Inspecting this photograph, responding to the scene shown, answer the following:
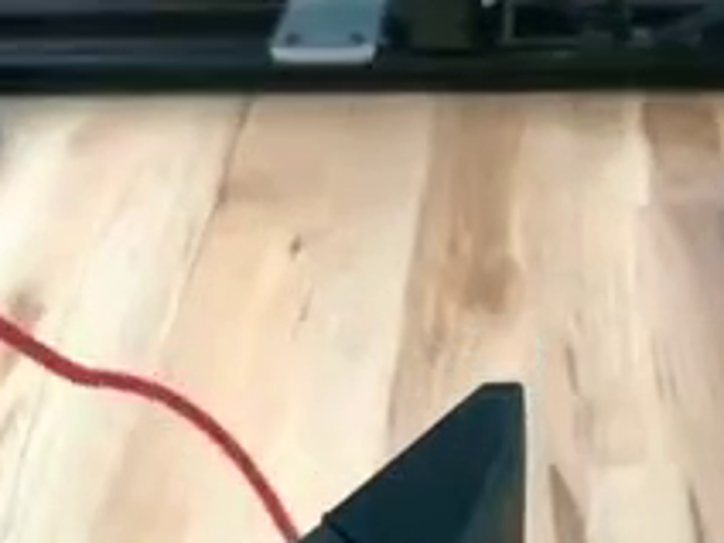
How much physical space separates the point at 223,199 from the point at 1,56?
164mm

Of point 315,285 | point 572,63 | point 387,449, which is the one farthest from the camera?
point 572,63

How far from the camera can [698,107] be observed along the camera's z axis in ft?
1.68

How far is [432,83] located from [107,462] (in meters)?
0.24

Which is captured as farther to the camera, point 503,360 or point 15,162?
point 15,162

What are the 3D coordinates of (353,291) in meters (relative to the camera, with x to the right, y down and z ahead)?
(-0.001, 0.008, 0.446)

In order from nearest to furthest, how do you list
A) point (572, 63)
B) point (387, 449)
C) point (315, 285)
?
point (387, 449) < point (315, 285) < point (572, 63)

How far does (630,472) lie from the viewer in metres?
0.36

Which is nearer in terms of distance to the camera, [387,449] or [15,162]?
[387,449]

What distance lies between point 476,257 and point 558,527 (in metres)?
0.14

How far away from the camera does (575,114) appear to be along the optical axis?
51.9 centimetres

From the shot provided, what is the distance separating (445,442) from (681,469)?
0.961 ft

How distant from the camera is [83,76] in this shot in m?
0.58

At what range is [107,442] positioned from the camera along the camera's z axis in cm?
40.3

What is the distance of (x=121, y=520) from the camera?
0.38 m

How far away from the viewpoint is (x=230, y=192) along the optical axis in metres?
0.51

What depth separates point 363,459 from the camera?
1.253 ft

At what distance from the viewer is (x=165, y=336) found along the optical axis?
1.441 ft

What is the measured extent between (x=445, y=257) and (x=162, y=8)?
24.4cm

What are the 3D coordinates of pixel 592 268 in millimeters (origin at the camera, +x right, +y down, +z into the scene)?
(94, -1, 438)

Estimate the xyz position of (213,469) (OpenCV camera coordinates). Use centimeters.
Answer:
(-4.8, 6.6, 38.7)

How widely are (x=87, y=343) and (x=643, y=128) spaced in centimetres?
26.0

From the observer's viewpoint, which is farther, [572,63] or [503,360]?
[572,63]
